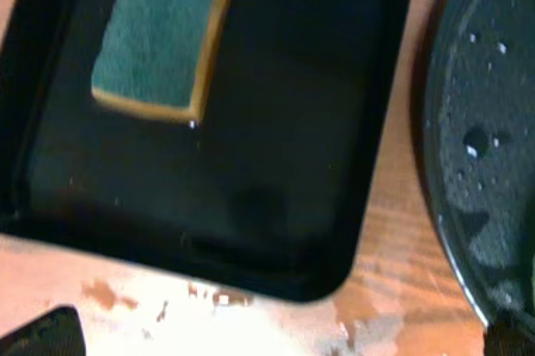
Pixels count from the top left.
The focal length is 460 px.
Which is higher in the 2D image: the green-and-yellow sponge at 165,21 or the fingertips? In the 2D image, the green-and-yellow sponge at 165,21 appears higher than the fingertips.
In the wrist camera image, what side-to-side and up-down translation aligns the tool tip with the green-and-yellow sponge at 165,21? That's 6.0 cm left and 3.8 cm up.
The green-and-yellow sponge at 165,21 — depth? 23.2 cm, roughly.
